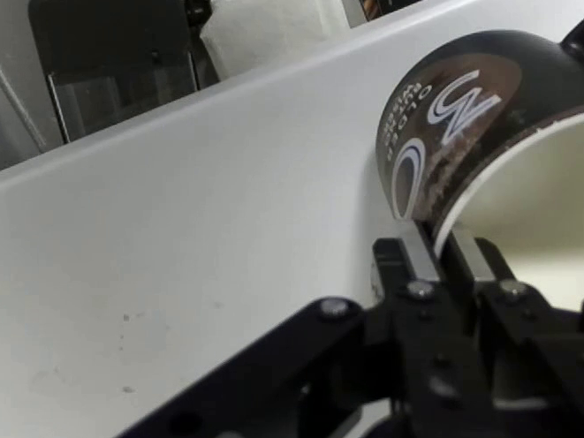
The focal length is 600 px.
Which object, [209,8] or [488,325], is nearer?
[488,325]

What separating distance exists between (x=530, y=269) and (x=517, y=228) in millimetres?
16

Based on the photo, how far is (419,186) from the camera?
17.0 cm

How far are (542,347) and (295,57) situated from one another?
0.184 meters

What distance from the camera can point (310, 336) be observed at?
0.372 feet

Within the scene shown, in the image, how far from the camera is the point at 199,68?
16.51 inches

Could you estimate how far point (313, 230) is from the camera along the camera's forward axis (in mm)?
276

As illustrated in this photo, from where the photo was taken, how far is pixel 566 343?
10.0 cm

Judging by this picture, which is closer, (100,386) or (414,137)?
(414,137)

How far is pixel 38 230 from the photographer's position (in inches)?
10.60

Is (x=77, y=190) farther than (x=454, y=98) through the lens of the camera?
Yes

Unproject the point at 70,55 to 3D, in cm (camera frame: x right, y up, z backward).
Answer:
(-12.8, 9.5, -35.0)

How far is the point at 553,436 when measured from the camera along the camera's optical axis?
0.089m

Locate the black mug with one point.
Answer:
(542, 83)

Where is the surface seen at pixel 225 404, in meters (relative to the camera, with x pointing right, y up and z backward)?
(-0.010, -0.029, -0.096)

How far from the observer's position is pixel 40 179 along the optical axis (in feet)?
0.853

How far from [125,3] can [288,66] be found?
0.487 feet

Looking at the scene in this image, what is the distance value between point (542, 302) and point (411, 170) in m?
0.065
